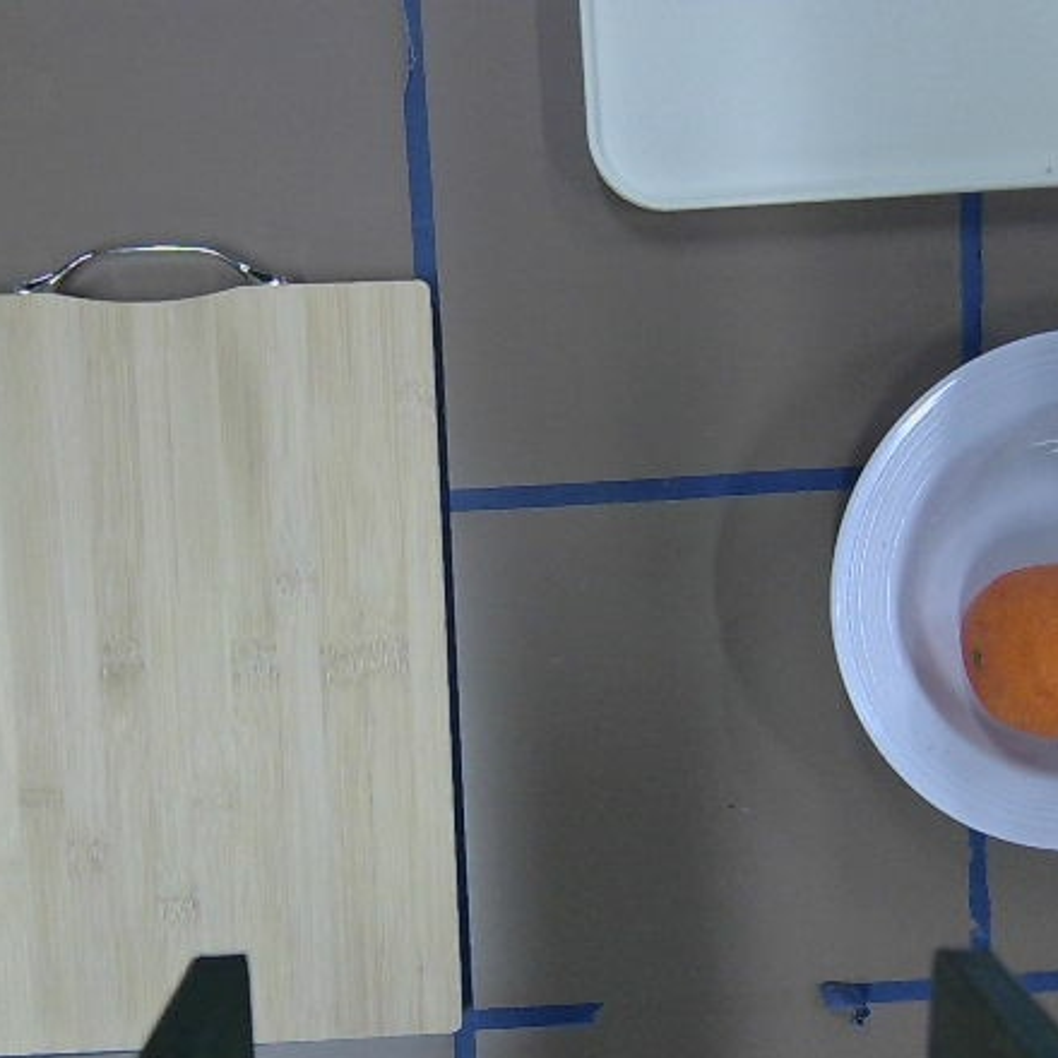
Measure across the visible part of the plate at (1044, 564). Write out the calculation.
True size ≈ 22.0 cm
Endpoints: (1044, 335), (1044, 847)
Size in pixels = 847 - 335 = 512 px
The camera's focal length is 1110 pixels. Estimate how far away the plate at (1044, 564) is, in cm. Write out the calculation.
Distance = focal length * true size / size in pixels = 1110 * 22.0 / 512 = 47.7 cm
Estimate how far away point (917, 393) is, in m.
0.499
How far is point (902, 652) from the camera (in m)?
0.483
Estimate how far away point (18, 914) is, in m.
0.497
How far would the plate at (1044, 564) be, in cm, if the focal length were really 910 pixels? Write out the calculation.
Distance = focal length * true size / size in pixels = 910 * 22.0 / 512 = 39.1 cm
